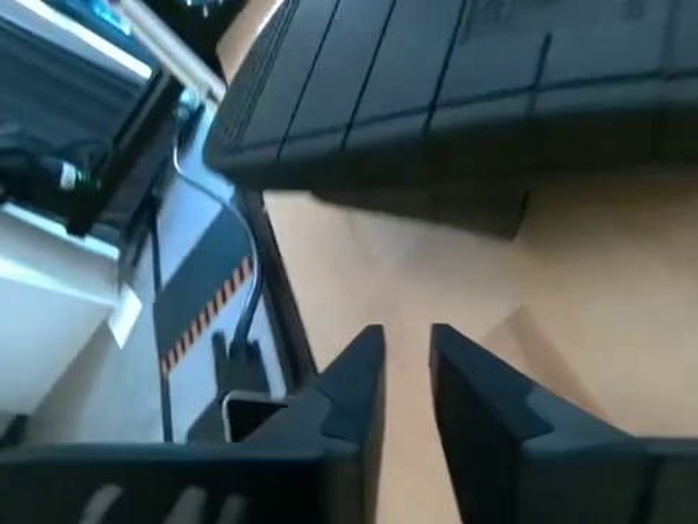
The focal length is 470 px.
Which of pixel (73, 45) or pixel (653, 414) is the shorter distance from the camera? Format: JSON
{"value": "pixel (653, 414)"}
Determine whether pixel (636, 344) is positioned at a distance of less than 20 centimetres from the camera. Format: JSON
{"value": true}
How distant is pixel (636, 344) from pixel (26, 303)? In cm, please. Round it. Format: JSON
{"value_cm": 307}
What's the camera's distance to pixel (26, 303)? In cm, please. Round it. Format: JSON
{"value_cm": 259}
